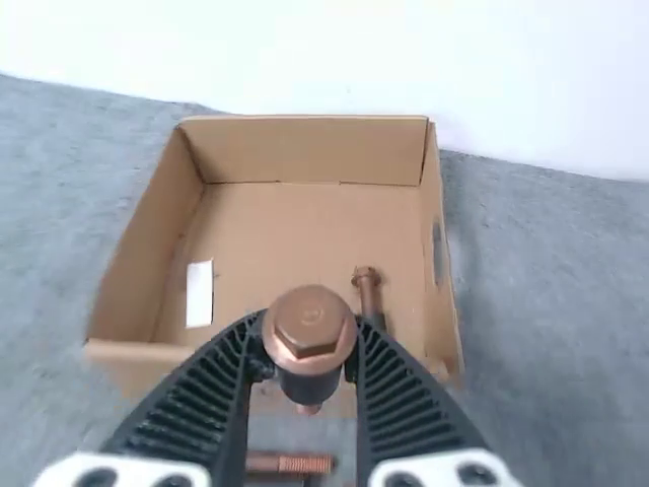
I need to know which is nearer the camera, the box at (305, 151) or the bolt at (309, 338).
The bolt.

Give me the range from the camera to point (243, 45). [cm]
39.1 centimetres.

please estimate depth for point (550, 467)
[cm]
25.0 centimetres.

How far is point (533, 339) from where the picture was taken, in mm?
295 millimetres.

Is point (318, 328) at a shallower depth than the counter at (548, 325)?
Yep.

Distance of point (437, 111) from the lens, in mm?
381 millimetres.

